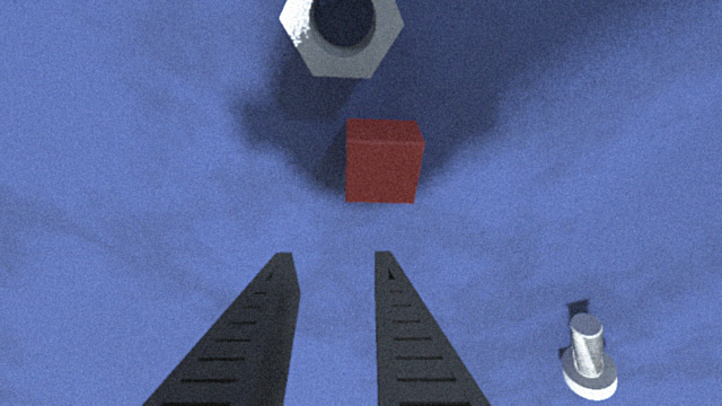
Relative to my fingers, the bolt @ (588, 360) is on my right.
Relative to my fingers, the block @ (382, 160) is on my right.
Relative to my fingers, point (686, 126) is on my right.
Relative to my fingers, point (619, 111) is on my right.
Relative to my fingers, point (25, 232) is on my left.
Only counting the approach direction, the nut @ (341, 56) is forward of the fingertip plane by 4.9 cm.
